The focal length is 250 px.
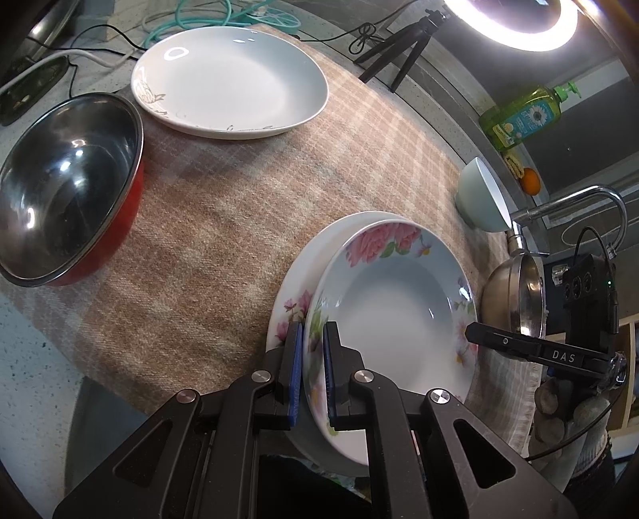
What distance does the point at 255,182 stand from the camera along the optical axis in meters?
0.17

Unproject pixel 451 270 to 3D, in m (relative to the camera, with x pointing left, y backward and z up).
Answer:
(-0.121, -0.194, -0.005)

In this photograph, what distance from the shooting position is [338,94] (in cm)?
24.4

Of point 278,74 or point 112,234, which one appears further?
point 278,74

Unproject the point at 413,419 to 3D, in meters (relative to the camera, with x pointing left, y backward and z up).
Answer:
(-0.031, -0.062, -0.049)

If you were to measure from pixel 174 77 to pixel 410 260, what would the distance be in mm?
267

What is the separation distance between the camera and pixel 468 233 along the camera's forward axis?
0.29 metres

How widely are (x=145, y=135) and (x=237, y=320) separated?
0.16m

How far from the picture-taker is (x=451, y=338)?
0.632ft

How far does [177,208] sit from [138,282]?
0.05 m

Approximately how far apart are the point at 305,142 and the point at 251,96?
0.07m

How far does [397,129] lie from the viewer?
28.0 centimetres

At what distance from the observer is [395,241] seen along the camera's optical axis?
172 mm

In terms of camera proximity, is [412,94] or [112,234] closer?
[112,234]

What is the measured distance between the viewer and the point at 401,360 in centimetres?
17.7

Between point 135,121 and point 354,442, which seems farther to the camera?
point 354,442

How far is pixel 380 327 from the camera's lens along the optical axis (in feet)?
0.57

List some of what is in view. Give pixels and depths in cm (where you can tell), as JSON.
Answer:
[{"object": "soap bottle", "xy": [523, 116]}, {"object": "wider flowered plate", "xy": [291, 296], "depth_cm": 13.2}, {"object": "teal bowl", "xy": [479, 196], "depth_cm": 24.5}, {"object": "cloth", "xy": [239, 192], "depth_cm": 15.9}, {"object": "steel bowl", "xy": [515, 296], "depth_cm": 20.3}, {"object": "plain white plate", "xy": [231, 76], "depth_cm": 17.7}]
